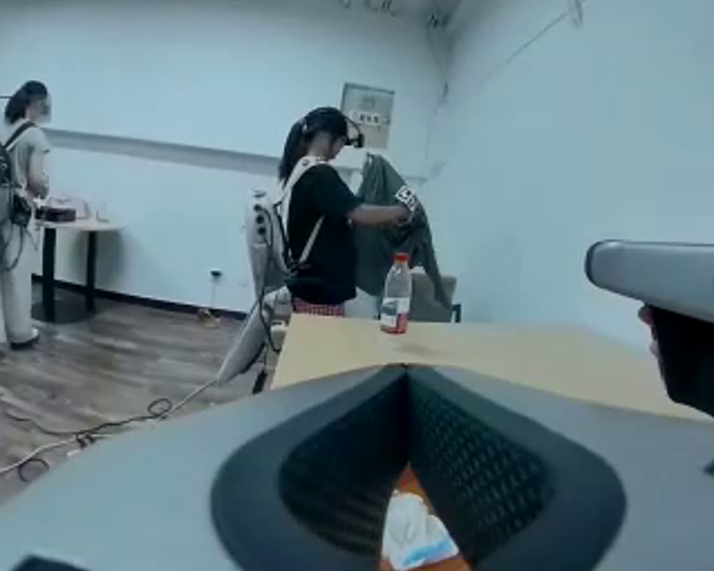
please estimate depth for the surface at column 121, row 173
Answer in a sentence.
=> The distance between the camera and the surface at column 121, row 173 comes out to 2.62 meters.
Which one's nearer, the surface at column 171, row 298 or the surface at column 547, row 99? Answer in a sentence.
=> Looking at the surface at column 171, row 298 and the surface at column 547, row 99, what sits nearer the lens is the surface at column 547, row 99.
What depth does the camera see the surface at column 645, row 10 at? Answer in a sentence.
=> The surface at column 645, row 10 sits 0.67 meters from the camera.
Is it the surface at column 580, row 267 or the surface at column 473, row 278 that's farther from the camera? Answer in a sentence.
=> For the surface at column 580, row 267 versus the surface at column 473, row 278, the deeper object is the surface at column 473, row 278.
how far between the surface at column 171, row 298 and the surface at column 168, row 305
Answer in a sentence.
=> The distance from the surface at column 171, row 298 to the surface at column 168, row 305 is 0.07 meters.
